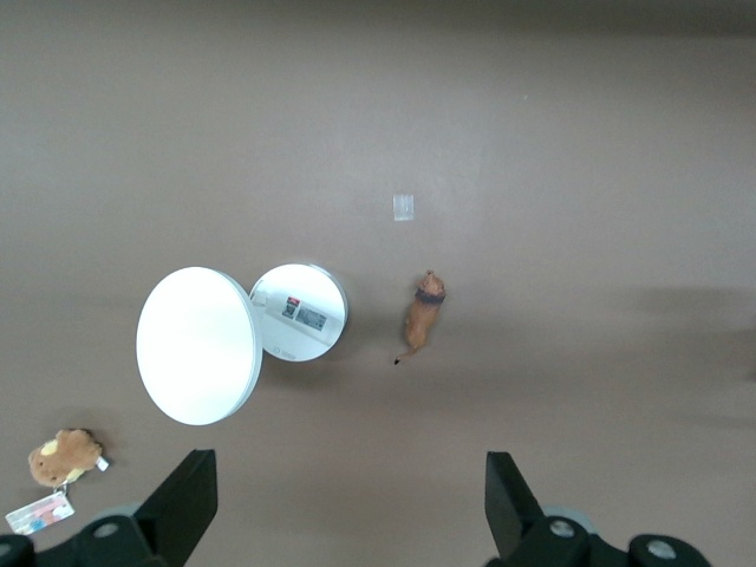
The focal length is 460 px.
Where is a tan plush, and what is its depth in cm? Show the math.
Pixel: (72, 454)
Edge pixels: (52, 441), (79, 477)
Span in the image = √((79 − 52)² + (477 − 441)²) = 45 px
Real span ≈ 5.6 cm
Distance from the camera = focal length × real span / span in the image = 460 × 5.6 / 45 = 57.2 cm
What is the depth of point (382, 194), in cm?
55.6
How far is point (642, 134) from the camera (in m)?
0.54
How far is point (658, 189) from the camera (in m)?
0.55
